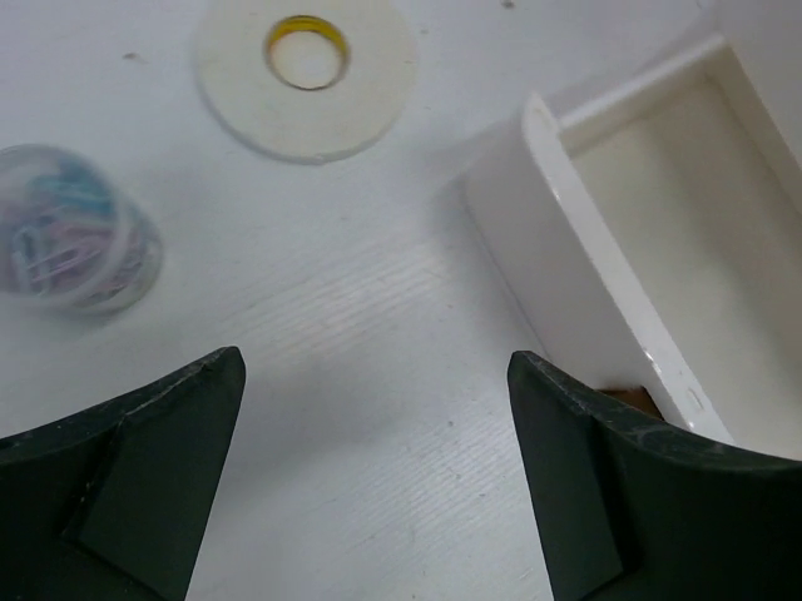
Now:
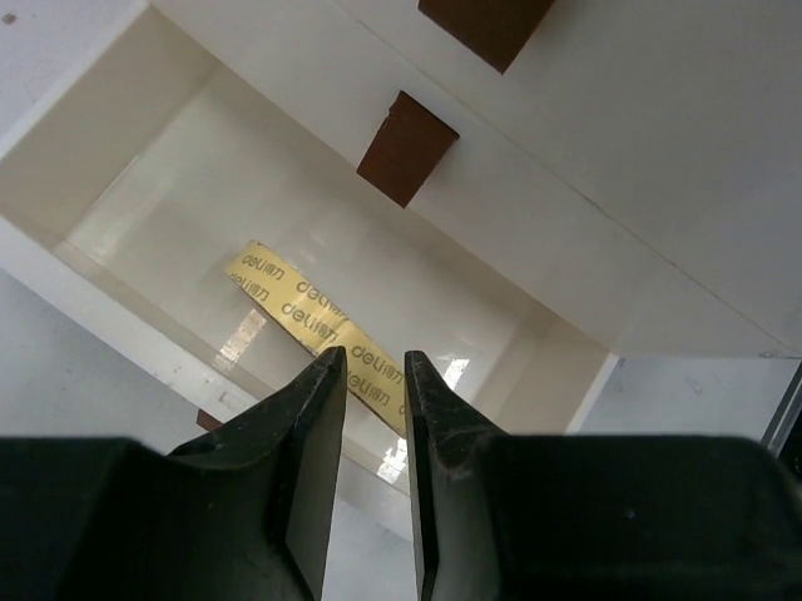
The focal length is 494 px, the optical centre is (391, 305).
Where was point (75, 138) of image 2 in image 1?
[592, 120]
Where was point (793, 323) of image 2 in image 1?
out of view
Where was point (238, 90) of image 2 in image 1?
[659, 130]
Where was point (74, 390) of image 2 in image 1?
[448, 324]
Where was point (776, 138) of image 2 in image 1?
out of view
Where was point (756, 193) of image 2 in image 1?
out of view
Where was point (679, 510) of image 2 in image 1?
on the gripper
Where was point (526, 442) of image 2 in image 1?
on the gripper
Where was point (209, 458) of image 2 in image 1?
on the gripper
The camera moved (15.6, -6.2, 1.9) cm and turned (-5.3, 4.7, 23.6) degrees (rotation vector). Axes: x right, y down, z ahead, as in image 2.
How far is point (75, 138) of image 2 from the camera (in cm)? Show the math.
Match in image 1: (592, 120)
Lens distortion: small
Corrected for the turn = (592, 120) rotated by (5.3, -4.7, -23.6) degrees = (454, 13)
Disparity in x = 454 - 75 = 379 px
Pixels from centre = 454 - 391 = 63 px
Depth = (focal length * move right - pixels from centre * move ahead) / disparity = (494 * 15.6 - 63 * 1.9) / 379 = (7706.4 - 119.7) / 379 = 7586.7 / 379 = 20.0 cm
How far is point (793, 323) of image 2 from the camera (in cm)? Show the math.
Match in image 1: out of view, so can't triangulate
Depth ~ 12.8 cm
